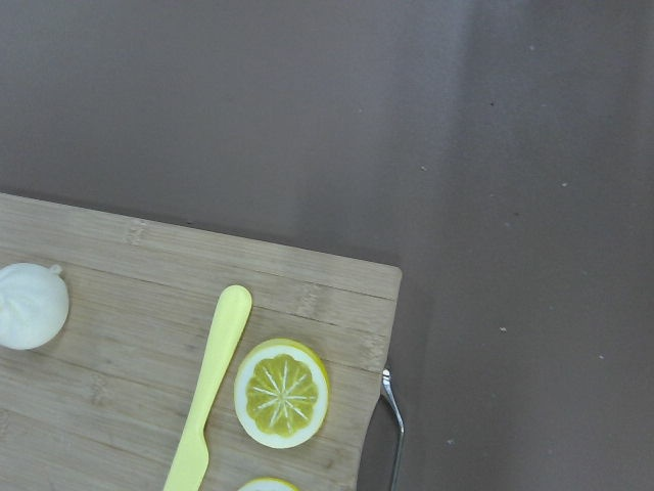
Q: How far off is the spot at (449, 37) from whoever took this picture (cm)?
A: 31.9
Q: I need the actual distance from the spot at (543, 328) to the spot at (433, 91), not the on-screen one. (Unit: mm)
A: 167
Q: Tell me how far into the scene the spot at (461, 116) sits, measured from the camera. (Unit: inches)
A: 12.2
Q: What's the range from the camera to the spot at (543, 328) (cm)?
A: 28.5
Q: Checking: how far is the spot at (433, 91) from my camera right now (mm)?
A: 317
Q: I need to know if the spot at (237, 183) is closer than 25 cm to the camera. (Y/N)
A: N
